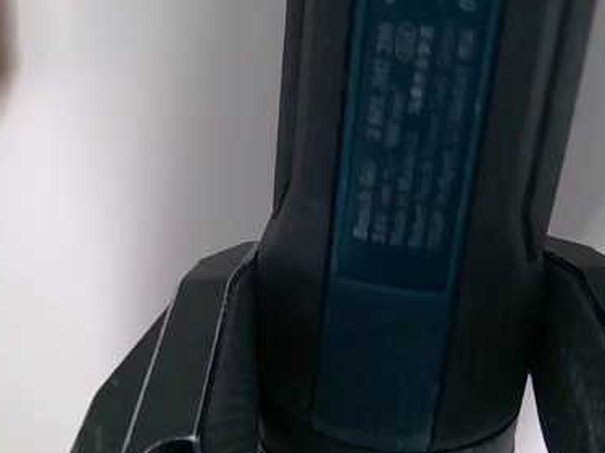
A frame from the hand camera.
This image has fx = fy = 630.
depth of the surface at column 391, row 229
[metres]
0.067 m.
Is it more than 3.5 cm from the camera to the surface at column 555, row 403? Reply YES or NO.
YES.
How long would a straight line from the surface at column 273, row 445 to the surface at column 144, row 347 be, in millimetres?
27 mm.
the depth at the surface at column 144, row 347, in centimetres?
7.0 cm.
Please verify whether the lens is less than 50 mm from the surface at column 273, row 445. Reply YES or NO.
NO.
